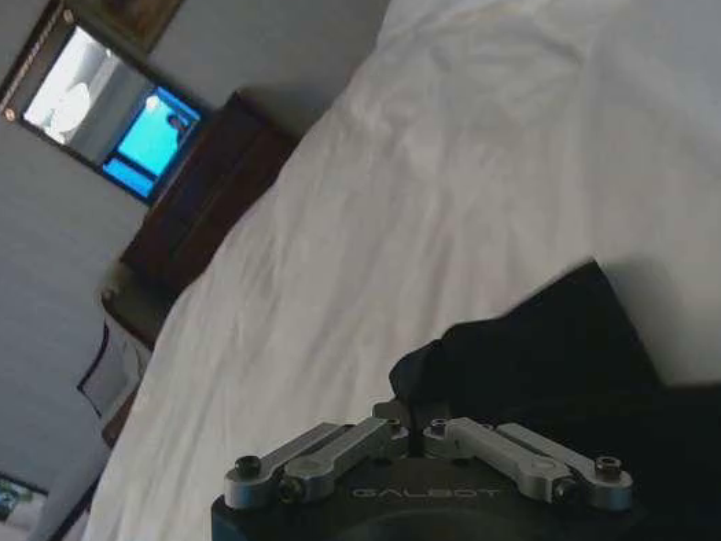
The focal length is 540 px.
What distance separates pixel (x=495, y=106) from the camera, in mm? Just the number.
549
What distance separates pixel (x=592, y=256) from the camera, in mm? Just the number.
307
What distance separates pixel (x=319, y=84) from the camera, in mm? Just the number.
3276
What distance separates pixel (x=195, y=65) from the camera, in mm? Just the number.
3142
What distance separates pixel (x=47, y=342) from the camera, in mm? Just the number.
3537
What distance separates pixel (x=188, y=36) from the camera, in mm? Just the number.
3088
